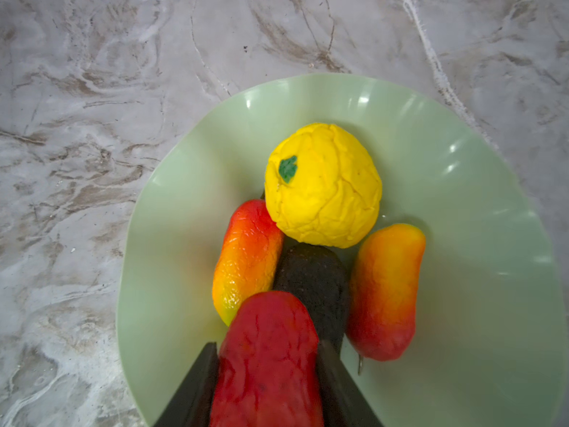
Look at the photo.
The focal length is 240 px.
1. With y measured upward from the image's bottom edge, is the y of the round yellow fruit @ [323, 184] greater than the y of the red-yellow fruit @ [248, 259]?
Yes.
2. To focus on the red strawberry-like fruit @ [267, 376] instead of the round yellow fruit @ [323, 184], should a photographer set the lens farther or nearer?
Nearer.
